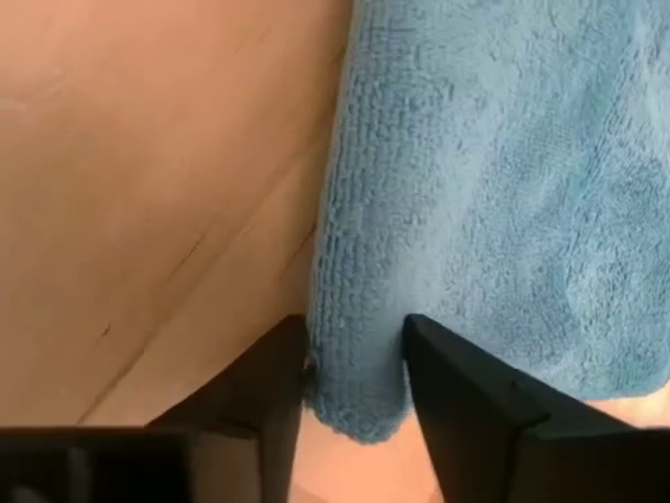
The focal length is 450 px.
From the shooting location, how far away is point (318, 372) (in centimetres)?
10.2

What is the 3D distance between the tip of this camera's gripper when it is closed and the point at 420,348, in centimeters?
1.5

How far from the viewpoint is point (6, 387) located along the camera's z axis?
80 mm

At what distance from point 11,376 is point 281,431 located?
5.0 cm

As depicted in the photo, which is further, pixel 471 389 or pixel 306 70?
pixel 306 70

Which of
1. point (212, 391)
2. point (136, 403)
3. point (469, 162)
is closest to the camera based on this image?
point (212, 391)

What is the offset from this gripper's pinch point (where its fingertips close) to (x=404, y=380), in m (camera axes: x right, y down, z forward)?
(0.009, 0.012, 0.001)

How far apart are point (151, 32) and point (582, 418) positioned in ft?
0.314

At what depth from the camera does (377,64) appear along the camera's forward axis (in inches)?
4.05

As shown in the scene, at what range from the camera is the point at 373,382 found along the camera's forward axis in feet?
0.345

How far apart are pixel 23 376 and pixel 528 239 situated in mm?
137

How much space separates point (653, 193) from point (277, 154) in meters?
0.152

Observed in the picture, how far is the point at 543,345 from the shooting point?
0.495 ft

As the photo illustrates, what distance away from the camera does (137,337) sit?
3.61 inches

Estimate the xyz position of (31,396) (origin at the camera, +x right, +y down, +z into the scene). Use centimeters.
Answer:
(-5.7, 2.7, 8.3)

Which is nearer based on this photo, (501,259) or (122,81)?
(122,81)

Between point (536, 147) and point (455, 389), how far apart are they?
0.297ft

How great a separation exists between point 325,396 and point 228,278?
0.034 metres

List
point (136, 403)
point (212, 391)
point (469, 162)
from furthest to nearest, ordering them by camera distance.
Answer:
point (469, 162) > point (136, 403) > point (212, 391)

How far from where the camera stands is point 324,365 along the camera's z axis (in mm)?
102

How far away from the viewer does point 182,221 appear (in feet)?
0.305

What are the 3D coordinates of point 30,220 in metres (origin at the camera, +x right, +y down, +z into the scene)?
(-0.054, -0.006, 0.078)

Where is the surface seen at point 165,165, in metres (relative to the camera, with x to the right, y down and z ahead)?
(-0.034, -0.017, 0.089)

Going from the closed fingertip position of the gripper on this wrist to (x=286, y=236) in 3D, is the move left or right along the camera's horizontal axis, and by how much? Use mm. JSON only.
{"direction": "left", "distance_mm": 19}

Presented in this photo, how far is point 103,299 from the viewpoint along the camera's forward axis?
8.7 cm

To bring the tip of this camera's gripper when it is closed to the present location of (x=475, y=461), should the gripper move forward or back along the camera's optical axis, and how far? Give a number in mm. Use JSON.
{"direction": "back", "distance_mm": 32}
